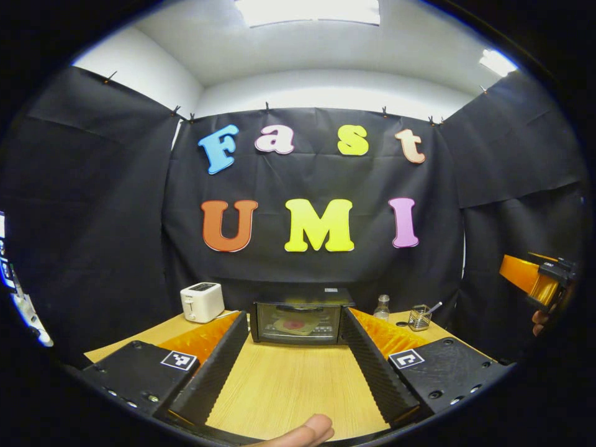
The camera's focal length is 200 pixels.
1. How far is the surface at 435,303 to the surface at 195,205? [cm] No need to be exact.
About 150 cm, straight-line.
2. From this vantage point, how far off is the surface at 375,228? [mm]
The surface at 375,228 sits about 934 mm away.
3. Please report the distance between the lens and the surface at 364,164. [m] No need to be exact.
Approximately 1.01 m.
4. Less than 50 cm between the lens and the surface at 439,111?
no
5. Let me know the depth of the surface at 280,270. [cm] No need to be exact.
Roughly 92 cm.
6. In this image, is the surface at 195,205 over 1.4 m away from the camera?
no
